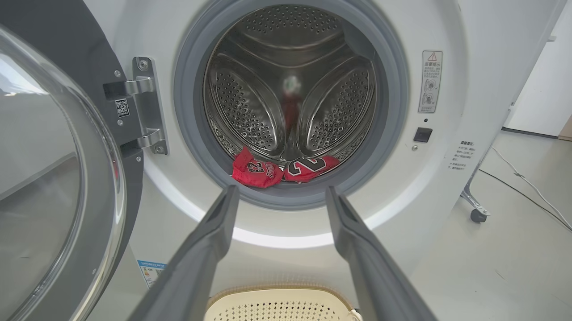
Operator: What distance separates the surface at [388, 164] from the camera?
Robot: 32.8 centimetres
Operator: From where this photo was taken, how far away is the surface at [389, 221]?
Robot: 36.1 centimetres
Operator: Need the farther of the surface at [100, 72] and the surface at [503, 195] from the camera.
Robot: the surface at [503, 195]
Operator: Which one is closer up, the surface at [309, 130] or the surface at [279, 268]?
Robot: the surface at [279, 268]
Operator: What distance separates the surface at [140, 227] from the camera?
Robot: 38.9 centimetres
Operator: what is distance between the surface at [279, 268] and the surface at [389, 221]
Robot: 22.5 centimetres
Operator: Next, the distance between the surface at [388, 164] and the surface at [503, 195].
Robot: 126.9 centimetres
